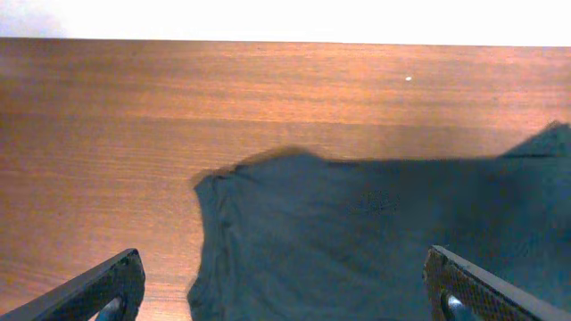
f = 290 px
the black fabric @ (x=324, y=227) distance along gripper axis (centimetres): 25
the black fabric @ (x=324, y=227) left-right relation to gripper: right
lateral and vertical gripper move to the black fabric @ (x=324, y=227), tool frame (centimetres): right 5; down 19
